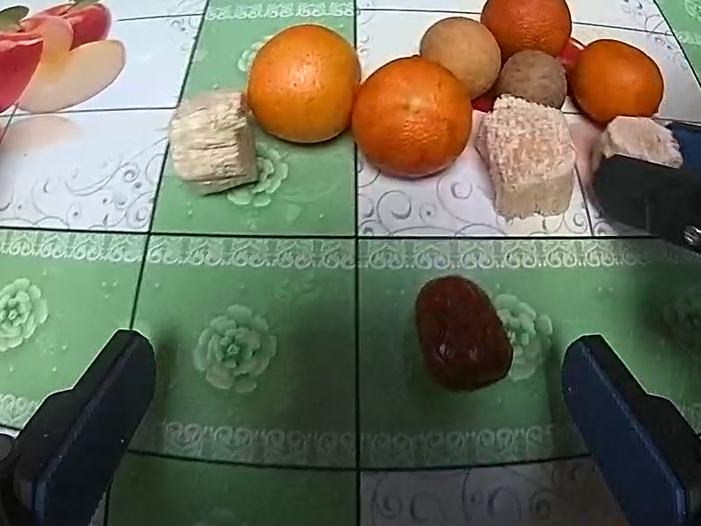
the dark red date seen at (x=463, y=341) grip opening (mm)	19
